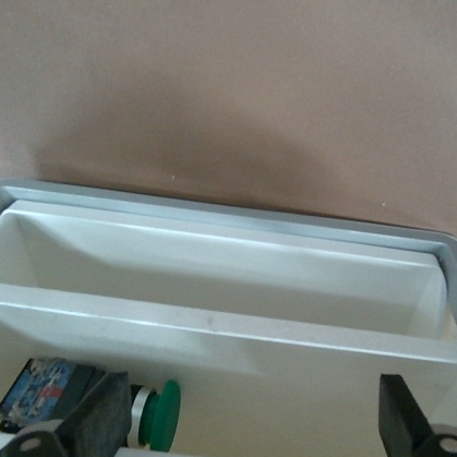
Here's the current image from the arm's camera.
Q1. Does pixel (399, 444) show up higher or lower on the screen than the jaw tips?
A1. Lower.

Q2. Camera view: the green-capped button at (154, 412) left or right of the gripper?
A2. Left.

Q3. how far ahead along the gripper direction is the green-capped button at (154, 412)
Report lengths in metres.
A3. 0.033 m.

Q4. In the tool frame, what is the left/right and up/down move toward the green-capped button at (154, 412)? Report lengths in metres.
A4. 0.050 m to the left / 0.024 m down.

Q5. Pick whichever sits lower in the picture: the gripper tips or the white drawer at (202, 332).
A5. The gripper tips.

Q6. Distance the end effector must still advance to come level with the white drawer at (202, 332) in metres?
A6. 0.024 m.

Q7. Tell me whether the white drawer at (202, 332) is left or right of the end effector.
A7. Left.

